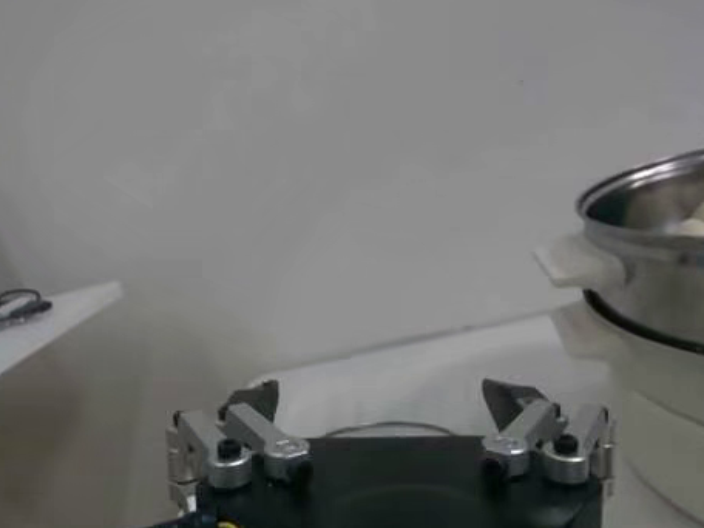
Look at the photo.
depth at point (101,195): 29.6 in.
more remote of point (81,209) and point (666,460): Point (81,209).
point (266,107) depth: 27.5 in.
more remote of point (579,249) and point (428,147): Point (428,147).
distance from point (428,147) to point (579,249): 14.3 in.
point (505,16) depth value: 25.2 in.
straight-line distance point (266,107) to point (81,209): 12.7 in.
